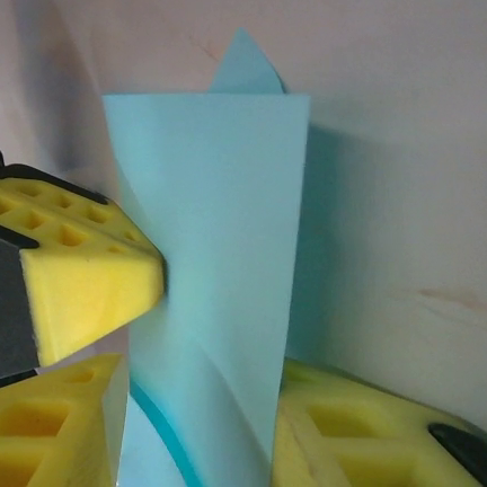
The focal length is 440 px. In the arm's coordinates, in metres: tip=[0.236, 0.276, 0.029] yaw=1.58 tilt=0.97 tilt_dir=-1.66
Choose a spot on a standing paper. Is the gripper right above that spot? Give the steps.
Standing paper: at (219, 239)
Spot straight below the gripper: (228, 356)
Offset right in the picture ≈ -0.009 m
Offset up in the picture ≈ 0.024 m
Picture right, in the arm's axes = (cos(yaw), sin(yaw)) = (cos(1.58), sin(1.58)) = (-0.009, 1.000)
Picture up, in the arm's axes = (-sin(yaw), cos(yaw)) = (-1.000, -0.009)
Move = offset right × picture right + offset up × picture up = -0.009 × (-0.009, 1.000) + 0.024 × (-1.000, -0.009) = (-0.024, -0.009) m
Target = tip + move = (0.236, 0.276) + (-0.024, -0.009) = (0.212, 0.267) m
Length of the move = √((-0.024)² + (-0.009)²) = 0.026 m
Lined up (within 0.02 m)? 0.026 ≥ 0.02, so no
